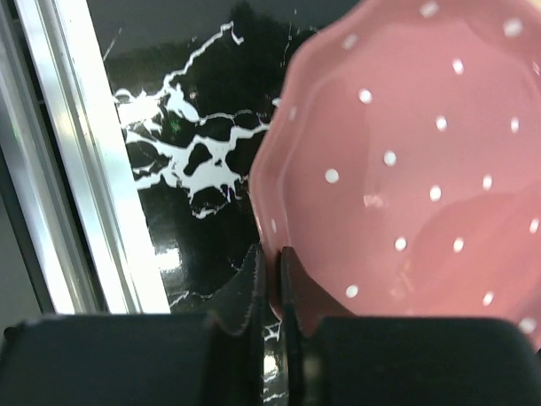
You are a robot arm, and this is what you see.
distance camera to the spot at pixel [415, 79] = 6.6 inches
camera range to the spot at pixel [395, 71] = 6.5 inches
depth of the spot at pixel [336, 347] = 1.2 inches
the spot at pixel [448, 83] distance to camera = 6.7 inches
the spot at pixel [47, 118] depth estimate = 6.7 inches
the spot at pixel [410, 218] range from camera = 6.9 inches
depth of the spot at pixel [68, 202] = 7.0 inches
